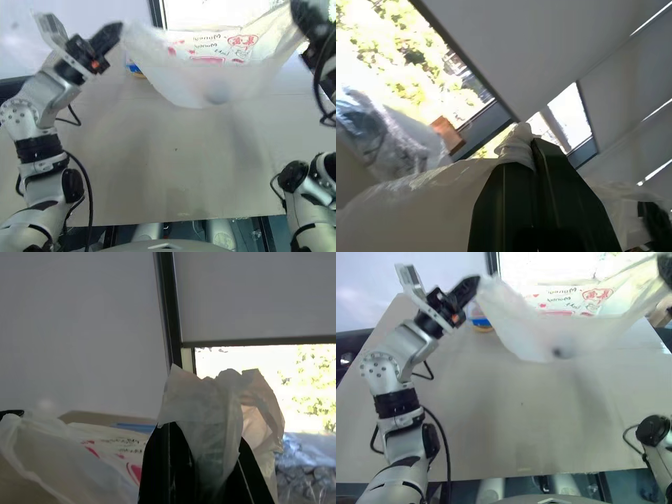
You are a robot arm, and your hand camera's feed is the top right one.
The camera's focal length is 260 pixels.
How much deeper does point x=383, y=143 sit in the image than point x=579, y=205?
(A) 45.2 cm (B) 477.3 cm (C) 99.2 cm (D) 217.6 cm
A
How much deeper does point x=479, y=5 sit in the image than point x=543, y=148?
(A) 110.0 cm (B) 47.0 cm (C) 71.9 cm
C
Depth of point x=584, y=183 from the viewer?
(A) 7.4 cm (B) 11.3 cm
A
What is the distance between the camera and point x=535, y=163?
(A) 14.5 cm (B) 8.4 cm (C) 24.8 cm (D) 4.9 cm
B
